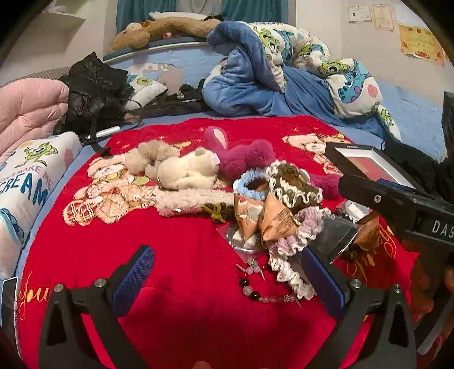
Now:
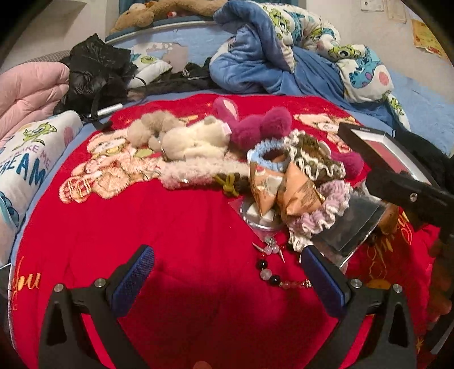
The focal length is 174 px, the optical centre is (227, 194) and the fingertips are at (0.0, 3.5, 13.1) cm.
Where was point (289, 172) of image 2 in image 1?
[267, 202]
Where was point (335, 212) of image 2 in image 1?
[306, 237]
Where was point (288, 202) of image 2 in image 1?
[265, 229]
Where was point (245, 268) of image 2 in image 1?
[230, 286]
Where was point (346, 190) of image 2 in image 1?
[319, 216]
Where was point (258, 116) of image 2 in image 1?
[244, 146]
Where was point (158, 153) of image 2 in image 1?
[154, 181]
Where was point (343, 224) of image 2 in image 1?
[318, 245]
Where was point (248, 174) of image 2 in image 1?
[233, 203]
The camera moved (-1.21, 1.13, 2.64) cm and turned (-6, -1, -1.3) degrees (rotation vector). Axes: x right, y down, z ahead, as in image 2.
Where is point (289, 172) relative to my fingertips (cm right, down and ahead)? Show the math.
Match in image 1: (267, 202)
Lens distortion: too large to triangulate
Depth by eye ≈ 15.6 cm
Right of the camera ≈ 5.8 cm
Down from the camera ≈ -2.1 cm
Offset = (right, down, depth) − fingertips = (5.8, -2.1, 15.6) − (0.0, 3.5, 13.1) = (5.8, -5.6, 2.5) cm
Between the fingers? no
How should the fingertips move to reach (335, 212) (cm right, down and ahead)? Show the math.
Match in image 1: (306, 237)
Lens distortion: too large to triangulate
Depth by eye ≈ 12.2 cm
Right of the camera ≈ 8.8 cm
Down from the camera ≈ 1.5 cm
Offset = (right, down, depth) − fingertips = (8.8, 1.5, 12.2) − (0.0, 3.5, 13.1) = (8.8, -2.0, -0.9) cm
Between the fingers? no
